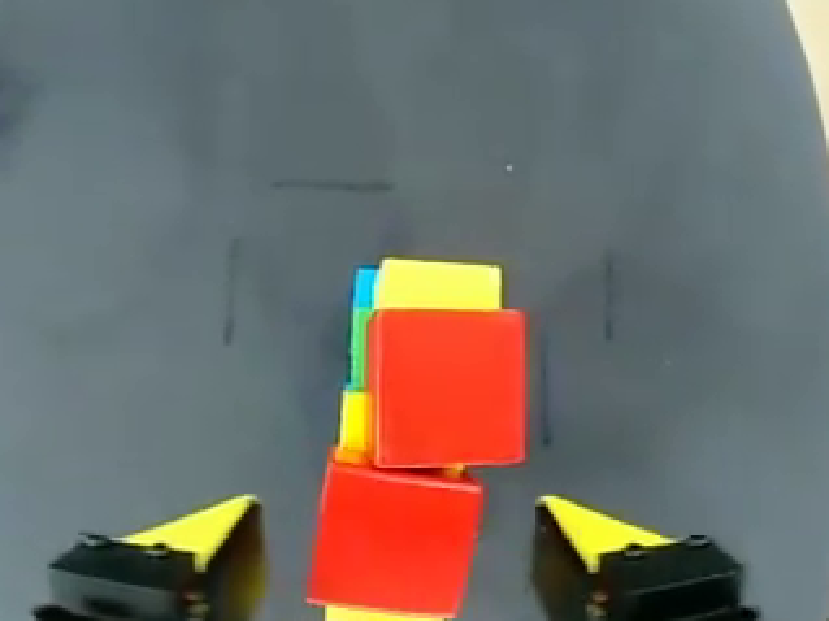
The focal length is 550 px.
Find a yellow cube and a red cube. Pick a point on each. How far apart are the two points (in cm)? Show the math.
Yellow cube: at (409, 281), depth ≈ 13.4 cm
Red cube: at (443, 367), depth ≈ 10.3 cm
Difference across the image ≈ 1.9 cm
Depth difference = 13.4 - 10.3 = 3.1 cm
Distance = sqrt(difference across the image^2 + depth difference^2) = sqrt(1.9^2 + 3.1^2) = 3.6 cm
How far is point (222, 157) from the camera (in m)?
0.220
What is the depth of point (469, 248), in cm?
23.0
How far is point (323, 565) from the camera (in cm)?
10.0
